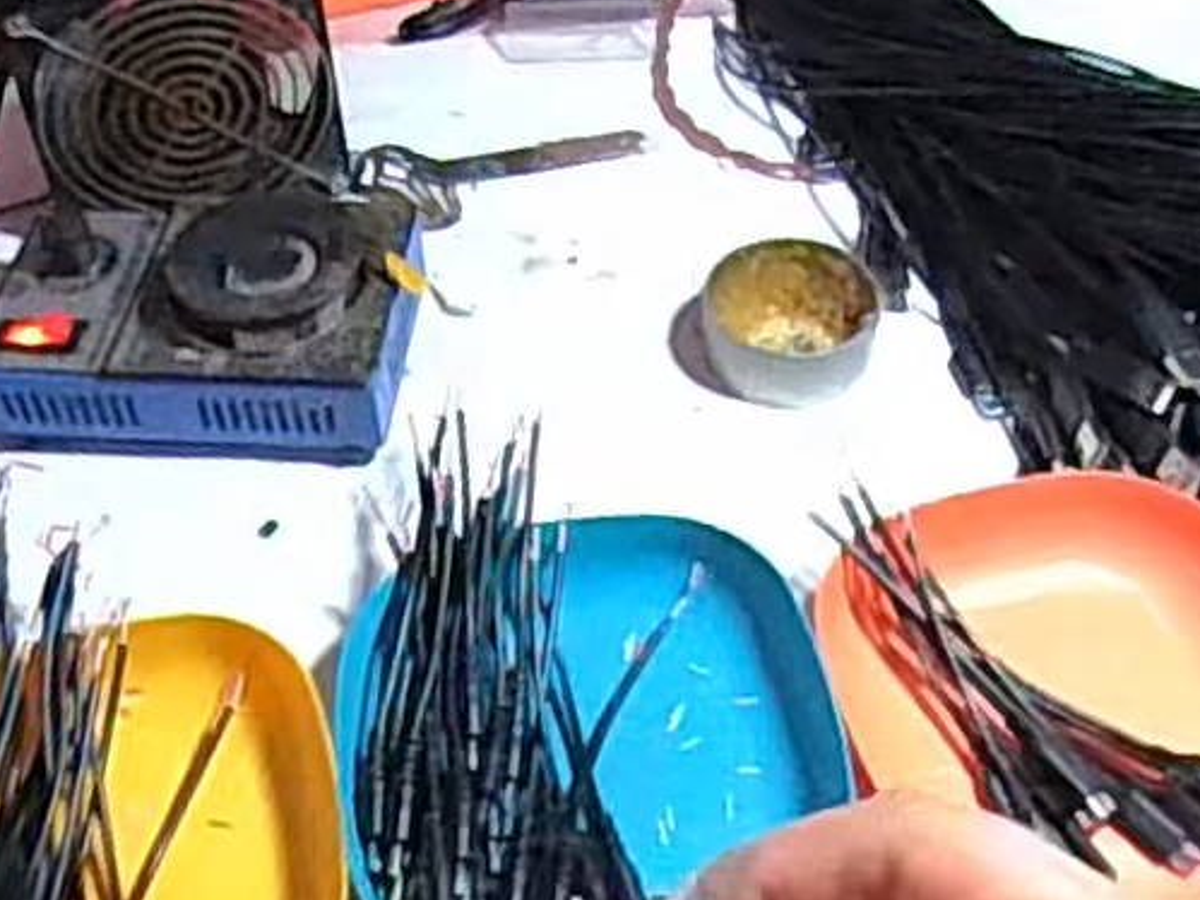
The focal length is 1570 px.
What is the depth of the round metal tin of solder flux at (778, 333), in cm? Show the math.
Edges: (696, 312), (882, 312)
Physical size ≈ 6.9 cm
Size in pixels = 882 - 696 = 186 px
Depth = focal length × physical size / size in pixels = 1570 × 6.9 / 186 = 58.2 cm
